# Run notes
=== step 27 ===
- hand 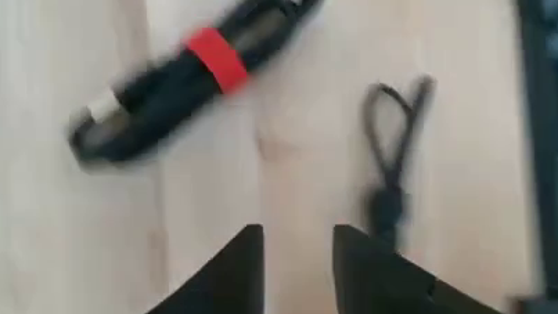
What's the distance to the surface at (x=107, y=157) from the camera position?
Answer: It's about 18.5 cm away.
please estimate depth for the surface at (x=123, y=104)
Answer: The camera is 18.7 cm from the surface at (x=123, y=104).
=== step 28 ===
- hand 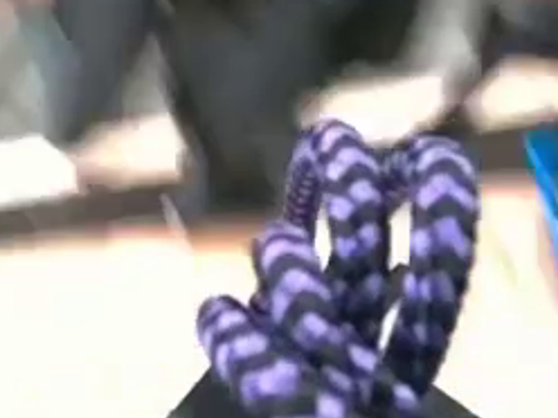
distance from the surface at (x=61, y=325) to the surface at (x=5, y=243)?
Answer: Just about 15.0 cm.
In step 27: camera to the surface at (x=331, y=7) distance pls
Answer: Approximately 23.4 cm.
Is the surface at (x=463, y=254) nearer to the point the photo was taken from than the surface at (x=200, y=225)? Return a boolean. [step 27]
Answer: false
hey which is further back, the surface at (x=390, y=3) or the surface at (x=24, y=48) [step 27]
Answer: It would be the surface at (x=390, y=3).
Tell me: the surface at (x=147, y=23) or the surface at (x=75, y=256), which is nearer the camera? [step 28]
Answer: It's the surface at (x=147, y=23).
